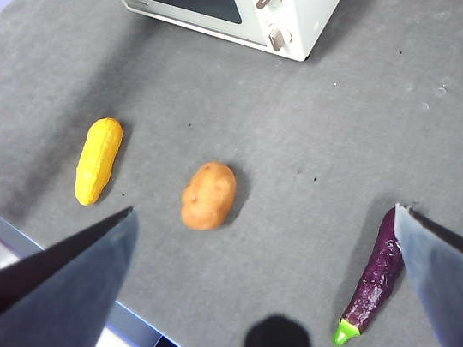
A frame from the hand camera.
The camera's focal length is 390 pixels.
**What's the left-right separation from the fingertips to the long dark purple eggplant? A rough figure will do.**
For the long dark purple eggplant: 11 cm right.

**how far do the fingers have to go forward to get to the long dark purple eggplant
A rough figure will do.**
The long dark purple eggplant: 22 cm.

**gripper cam: up or down to line up with the long dark purple eggplant?**
Should be down.

